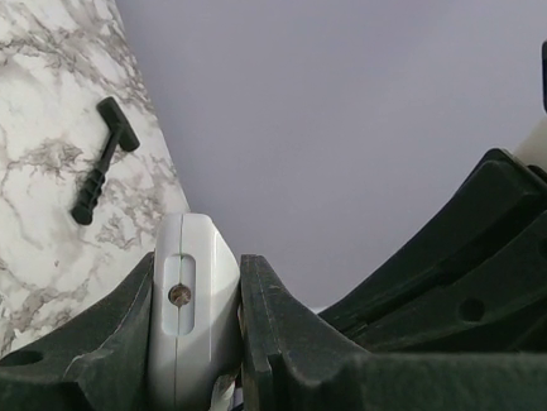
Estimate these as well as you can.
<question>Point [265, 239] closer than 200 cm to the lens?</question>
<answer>Yes</answer>
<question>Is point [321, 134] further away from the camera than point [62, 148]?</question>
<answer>Yes</answer>
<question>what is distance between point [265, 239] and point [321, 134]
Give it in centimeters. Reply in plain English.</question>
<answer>~19.7 cm</answer>
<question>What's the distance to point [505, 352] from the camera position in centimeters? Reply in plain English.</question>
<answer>18.8 cm from the camera.</answer>
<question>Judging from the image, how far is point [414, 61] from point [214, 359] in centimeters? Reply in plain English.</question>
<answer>About 75.6 cm apart.</answer>
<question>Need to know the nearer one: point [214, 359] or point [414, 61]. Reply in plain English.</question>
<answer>Going with point [214, 359].</answer>
